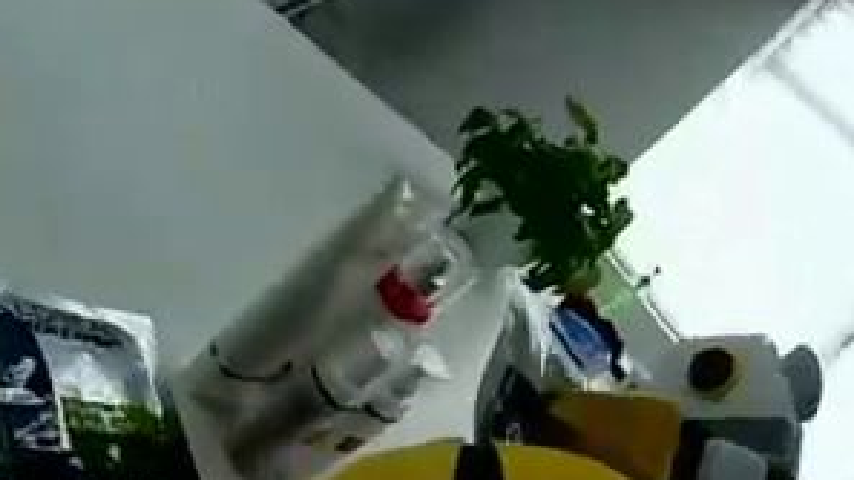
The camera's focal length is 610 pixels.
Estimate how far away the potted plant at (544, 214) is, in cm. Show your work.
Physical size ≈ 32.2 cm
Edge pixels: (532, 118), (554, 289)
Apparent size = √((554 − 532)² + (289 − 118)²) = 172 px
Distance from the camera = focal length × physical size ÷ apparent size = 610 × 32.2 ÷ 172 = 114.2 cm
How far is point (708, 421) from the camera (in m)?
0.239
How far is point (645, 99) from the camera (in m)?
2.731
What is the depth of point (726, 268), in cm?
234.8
